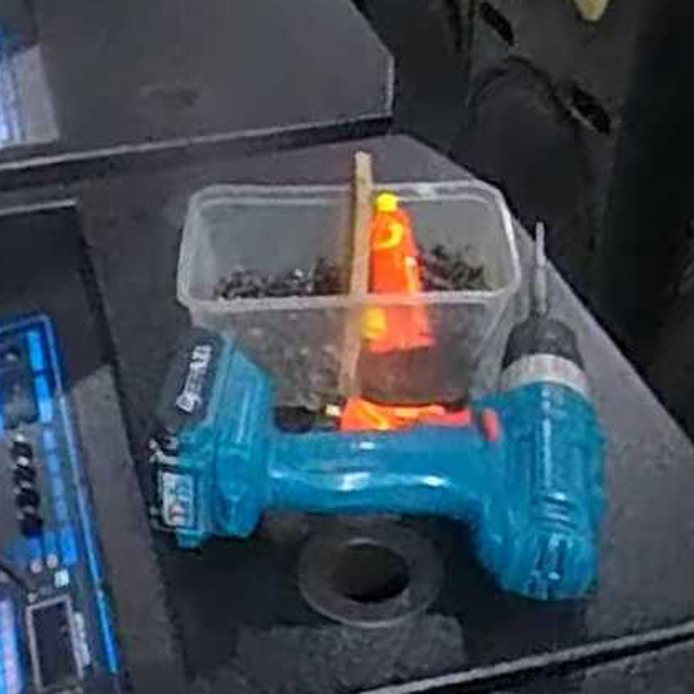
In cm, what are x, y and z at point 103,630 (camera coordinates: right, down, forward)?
(-12.9, 15.1, 63.6)

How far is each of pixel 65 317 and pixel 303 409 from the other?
0.729 feet

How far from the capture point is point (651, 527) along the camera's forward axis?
603 mm

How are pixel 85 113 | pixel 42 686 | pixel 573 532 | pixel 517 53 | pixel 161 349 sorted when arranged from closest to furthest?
pixel 573 532 → pixel 42 686 → pixel 161 349 → pixel 85 113 → pixel 517 53

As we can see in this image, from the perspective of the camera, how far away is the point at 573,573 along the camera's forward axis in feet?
1.77

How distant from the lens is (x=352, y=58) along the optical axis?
3.309 feet

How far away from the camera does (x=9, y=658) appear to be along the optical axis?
628 mm

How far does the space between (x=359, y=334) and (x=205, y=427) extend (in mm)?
132

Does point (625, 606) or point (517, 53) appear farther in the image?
point (517, 53)

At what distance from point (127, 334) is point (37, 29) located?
1.612 feet

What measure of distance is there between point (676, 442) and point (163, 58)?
0.59 m

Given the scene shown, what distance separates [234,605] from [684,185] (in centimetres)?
102.9

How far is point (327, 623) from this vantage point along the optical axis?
55.6cm

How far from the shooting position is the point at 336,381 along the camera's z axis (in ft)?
2.18

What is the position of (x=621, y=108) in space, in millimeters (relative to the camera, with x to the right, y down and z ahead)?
(320, -278, 1513)

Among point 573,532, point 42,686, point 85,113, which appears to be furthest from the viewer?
point 85,113

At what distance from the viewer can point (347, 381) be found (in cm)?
66.5

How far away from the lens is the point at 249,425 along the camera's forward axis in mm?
578

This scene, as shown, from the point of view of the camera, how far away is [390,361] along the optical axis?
68.3cm

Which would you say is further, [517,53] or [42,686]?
[517,53]

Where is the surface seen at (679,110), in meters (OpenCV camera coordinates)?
(0.362, -0.257, 1.416)

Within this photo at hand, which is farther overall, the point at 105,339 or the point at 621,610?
the point at 105,339

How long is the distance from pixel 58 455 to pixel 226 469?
0.758 feet
